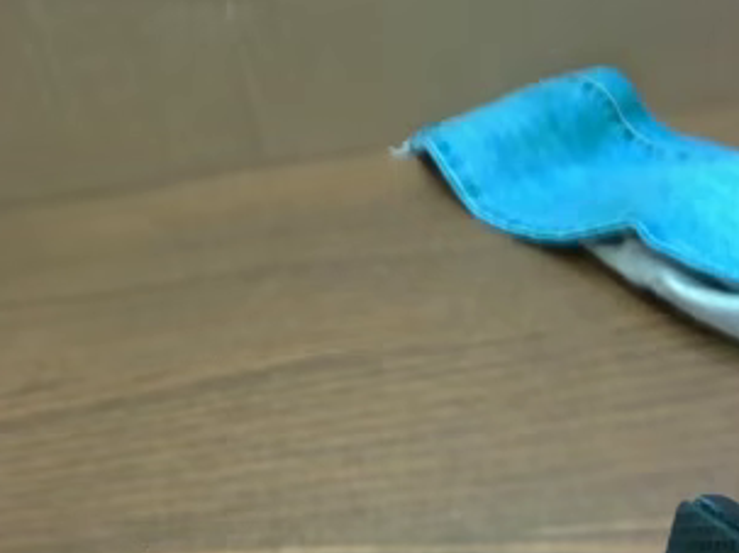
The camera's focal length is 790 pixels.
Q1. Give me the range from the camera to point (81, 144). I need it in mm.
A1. It's 619 millimetres away.

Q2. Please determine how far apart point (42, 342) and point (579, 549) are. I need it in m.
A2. Just about 0.32 metres.

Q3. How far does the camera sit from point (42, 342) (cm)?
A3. It's roughly 46 centimetres from the lens.

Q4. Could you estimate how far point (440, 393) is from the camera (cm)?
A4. Maybe 37 centimetres.

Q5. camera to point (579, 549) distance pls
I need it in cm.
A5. Close to 29 centimetres.

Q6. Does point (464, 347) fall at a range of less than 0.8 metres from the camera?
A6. Yes

